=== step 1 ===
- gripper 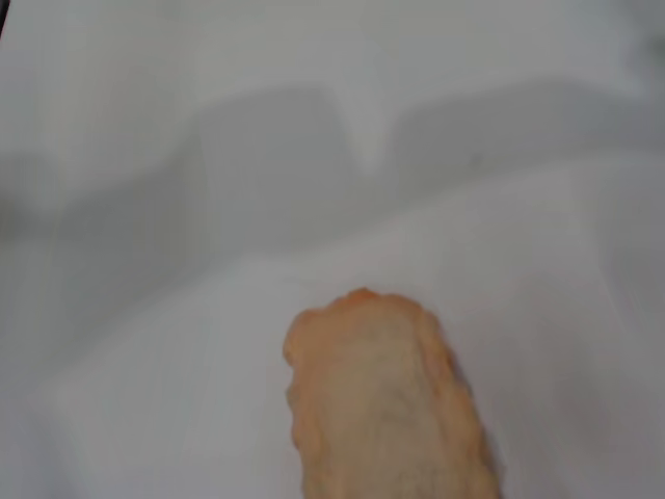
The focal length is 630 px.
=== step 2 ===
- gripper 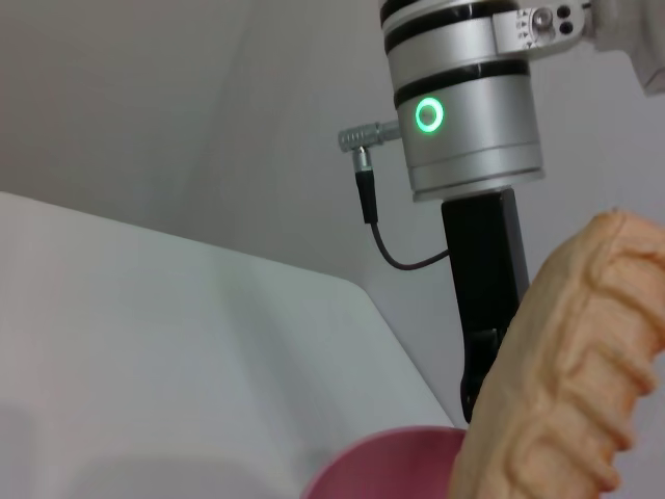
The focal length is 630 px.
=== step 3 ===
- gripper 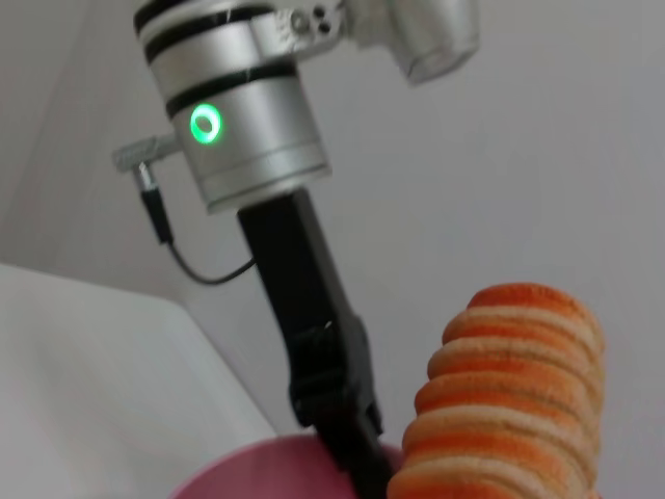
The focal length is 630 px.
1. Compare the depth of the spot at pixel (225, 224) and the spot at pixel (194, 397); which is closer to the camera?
the spot at pixel (194, 397)
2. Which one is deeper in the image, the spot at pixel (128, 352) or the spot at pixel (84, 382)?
the spot at pixel (128, 352)
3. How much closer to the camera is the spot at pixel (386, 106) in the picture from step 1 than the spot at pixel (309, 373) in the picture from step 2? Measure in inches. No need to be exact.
9 in
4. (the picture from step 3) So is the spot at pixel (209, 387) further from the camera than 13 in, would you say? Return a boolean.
true
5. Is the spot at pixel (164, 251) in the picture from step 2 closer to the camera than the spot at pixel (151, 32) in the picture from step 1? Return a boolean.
false
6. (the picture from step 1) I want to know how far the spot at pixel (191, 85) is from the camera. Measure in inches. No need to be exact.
15 in
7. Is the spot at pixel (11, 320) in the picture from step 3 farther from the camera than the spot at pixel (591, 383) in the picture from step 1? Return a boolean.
true
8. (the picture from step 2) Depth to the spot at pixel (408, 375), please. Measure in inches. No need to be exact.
26 in
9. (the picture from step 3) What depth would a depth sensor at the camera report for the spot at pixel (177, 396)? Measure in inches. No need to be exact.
23 in
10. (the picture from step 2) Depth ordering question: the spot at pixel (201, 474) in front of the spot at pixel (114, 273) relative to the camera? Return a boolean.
true
